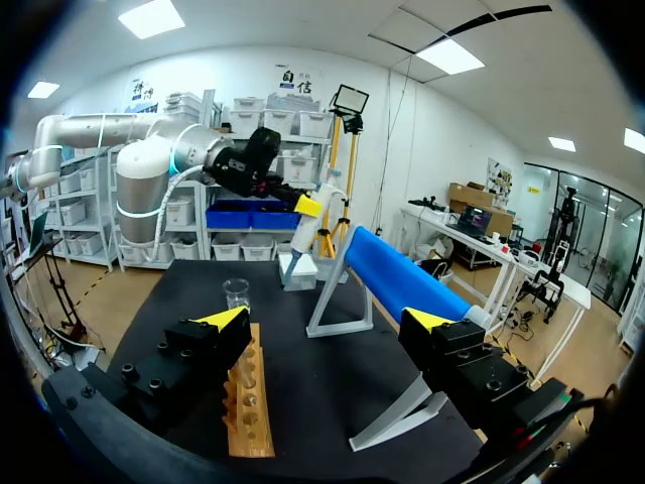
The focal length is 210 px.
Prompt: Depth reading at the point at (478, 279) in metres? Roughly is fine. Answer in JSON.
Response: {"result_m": 2.3}

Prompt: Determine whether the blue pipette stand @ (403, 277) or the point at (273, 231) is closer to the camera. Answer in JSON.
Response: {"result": "blue pipette stand @ (403, 277)"}

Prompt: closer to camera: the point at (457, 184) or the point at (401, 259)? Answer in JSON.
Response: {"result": "point at (401, 259)"}

